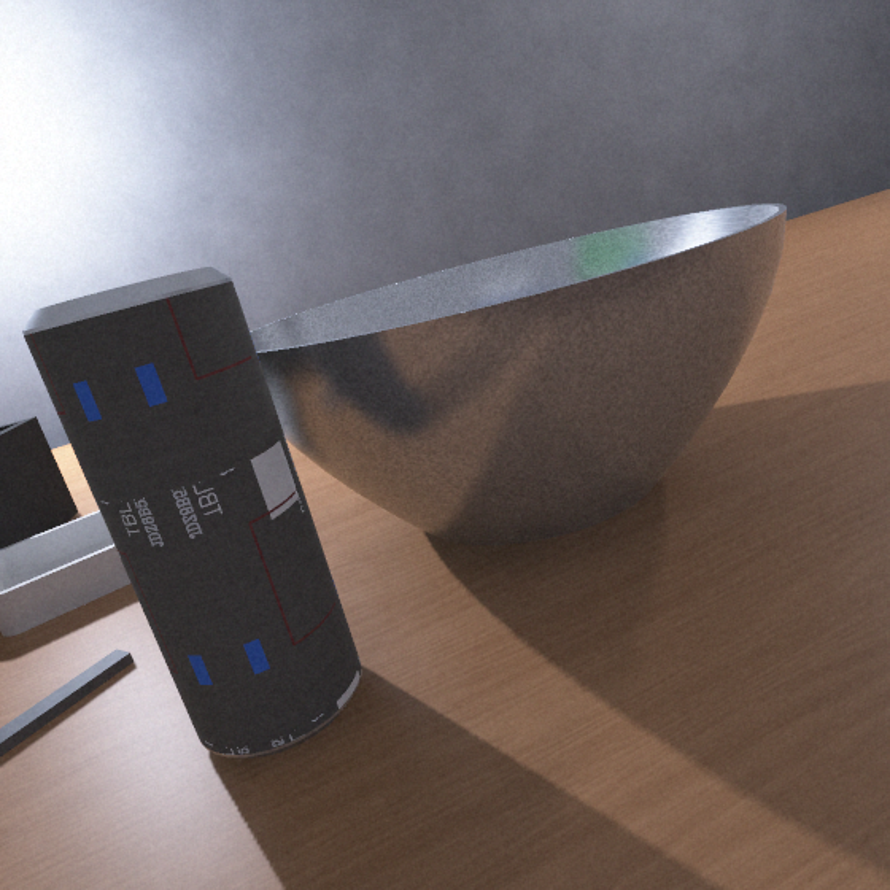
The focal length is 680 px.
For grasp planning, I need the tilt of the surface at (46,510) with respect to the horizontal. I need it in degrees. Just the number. 90
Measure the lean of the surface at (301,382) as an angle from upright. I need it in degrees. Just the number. 10
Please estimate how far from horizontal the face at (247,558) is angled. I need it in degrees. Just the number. 90
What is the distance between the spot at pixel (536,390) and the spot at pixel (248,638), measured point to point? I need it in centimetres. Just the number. 10.8
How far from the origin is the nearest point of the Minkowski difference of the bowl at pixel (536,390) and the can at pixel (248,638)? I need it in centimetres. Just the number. 1.7
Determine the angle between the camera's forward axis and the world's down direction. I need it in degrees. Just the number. 73
